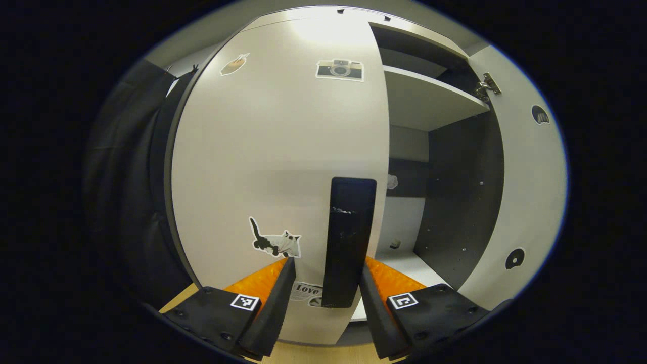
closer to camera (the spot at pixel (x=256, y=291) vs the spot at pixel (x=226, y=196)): spot at pixel (x=256, y=291)
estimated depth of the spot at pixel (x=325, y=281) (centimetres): 11.3
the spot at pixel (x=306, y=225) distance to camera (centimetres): 14.2
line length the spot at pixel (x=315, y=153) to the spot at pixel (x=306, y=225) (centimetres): 7.3
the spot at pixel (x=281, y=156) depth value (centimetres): 14.0
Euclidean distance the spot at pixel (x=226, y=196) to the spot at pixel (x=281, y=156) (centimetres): 7.6
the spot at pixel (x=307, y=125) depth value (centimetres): 13.7
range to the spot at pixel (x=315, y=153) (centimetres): 13.8
